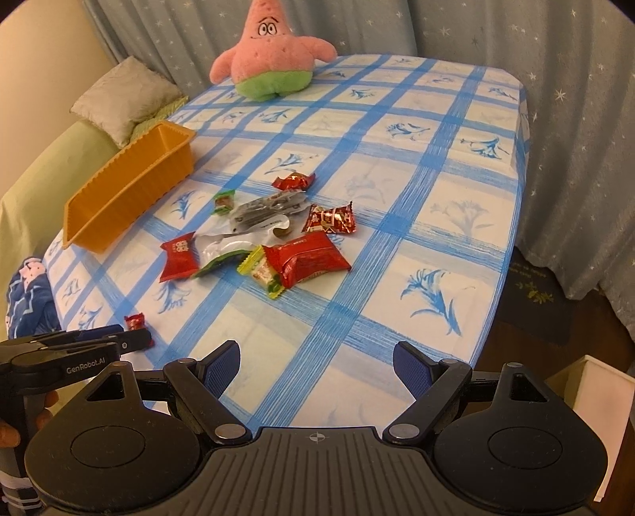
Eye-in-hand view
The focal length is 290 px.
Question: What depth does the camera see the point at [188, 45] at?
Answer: 92.0 cm.

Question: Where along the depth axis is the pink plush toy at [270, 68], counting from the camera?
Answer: 44.7 cm.

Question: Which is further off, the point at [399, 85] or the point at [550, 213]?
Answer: The point at [550, 213].

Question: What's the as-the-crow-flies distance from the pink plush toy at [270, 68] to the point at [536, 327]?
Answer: 111.5 cm.

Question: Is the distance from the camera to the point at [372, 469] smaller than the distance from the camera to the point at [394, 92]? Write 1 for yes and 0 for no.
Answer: 1

